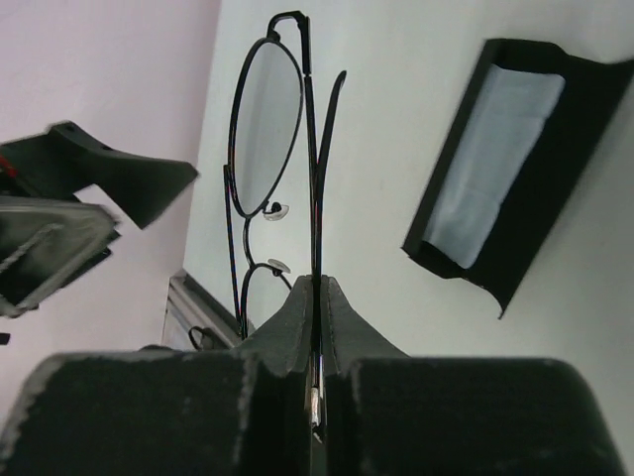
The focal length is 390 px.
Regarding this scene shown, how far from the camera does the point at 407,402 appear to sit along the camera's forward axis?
1.25 inches

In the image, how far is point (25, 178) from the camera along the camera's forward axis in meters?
0.265

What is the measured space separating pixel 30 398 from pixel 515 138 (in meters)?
0.291

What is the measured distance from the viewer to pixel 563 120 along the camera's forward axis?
23.1cm

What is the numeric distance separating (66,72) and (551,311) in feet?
2.444

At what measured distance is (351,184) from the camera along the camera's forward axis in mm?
401

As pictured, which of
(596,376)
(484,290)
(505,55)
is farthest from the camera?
(484,290)

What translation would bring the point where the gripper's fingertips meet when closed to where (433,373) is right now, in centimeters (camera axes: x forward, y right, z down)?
(-11.6, 1.1, -0.5)

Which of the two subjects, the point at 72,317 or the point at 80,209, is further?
the point at 72,317

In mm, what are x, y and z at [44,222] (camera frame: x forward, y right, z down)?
(202, -146, -10)

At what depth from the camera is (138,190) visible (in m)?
0.293

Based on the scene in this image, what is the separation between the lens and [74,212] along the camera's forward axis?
0.649ft

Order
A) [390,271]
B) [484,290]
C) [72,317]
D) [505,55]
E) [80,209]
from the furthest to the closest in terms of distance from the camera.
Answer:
[72,317] → [390,271] → [484,290] → [505,55] → [80,209]

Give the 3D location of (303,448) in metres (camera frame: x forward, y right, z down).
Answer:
(0.070, -0.003, 0.038)

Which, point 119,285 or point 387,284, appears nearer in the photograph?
point 387,284

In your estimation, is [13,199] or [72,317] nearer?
[13,199]

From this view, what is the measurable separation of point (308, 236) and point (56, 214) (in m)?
0.284

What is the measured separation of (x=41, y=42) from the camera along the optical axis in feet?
1.947

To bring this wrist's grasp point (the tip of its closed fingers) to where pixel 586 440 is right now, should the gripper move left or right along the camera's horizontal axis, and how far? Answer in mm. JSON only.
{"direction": "right", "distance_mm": 22}

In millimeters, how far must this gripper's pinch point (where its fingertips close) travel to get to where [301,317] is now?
50

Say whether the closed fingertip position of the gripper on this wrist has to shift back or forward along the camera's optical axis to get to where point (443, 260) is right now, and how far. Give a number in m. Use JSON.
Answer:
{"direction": "forward", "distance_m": 0.147}

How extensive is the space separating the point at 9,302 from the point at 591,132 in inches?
13.14

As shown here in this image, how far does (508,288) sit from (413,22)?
0.247 metres

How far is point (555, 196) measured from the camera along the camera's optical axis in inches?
8.83

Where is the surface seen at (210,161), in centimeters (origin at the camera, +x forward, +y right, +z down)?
(68.8, -19.7, -14.1)

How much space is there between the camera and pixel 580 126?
0.219m

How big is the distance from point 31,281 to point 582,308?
323mm
